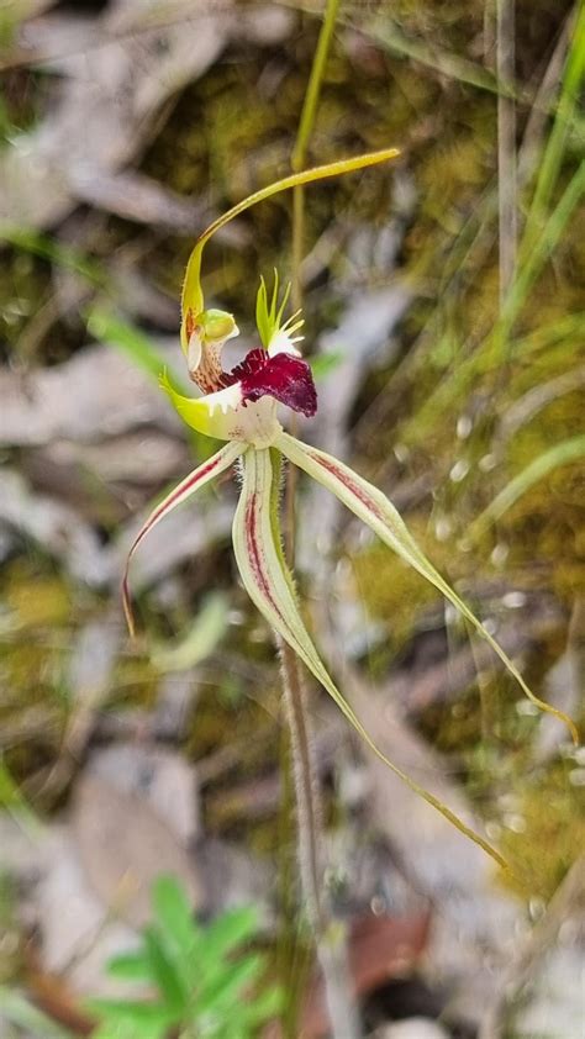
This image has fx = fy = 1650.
**What's nearer the camera in this picture, the long thin sepal tail at (285, 608) or the flower stem at (310, 856)?**
The long thin sepal tail.

**I'm about to grab the flower stem at (310, 856). How wide is it?**
0.2 cm.

**How long is the long thin sepal tail at (285, 608) at its longest point?**
5.1 cm.

**From the camera, how far is the dark maroon labellum?**
17.9 cm.

**How far from the flower stem at (310, 856) is the dark maroon labellum at (277, 380)?**
6.2 cm.

